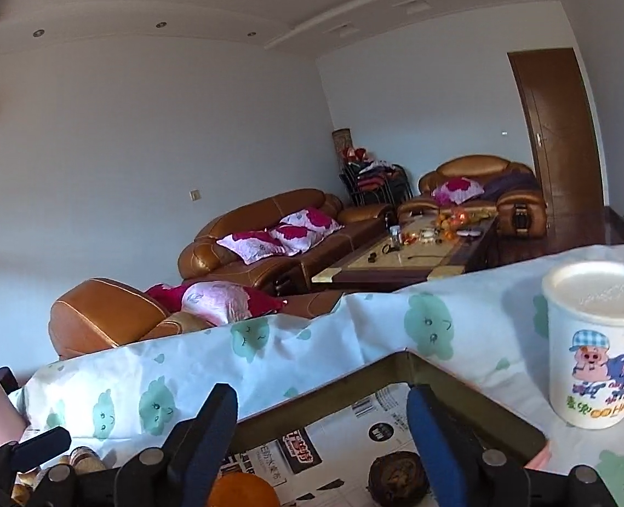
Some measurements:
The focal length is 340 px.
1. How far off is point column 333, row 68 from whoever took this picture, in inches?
Around 170.5 in.
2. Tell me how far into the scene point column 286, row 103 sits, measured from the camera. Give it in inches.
Estimated at 154.4 in.
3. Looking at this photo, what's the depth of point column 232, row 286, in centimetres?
Somewhere near 148.6 cm.
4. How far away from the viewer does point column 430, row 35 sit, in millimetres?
3484 mm or so.
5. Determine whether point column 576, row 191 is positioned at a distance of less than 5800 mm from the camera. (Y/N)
Y
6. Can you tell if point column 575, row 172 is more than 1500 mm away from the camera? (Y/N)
Y
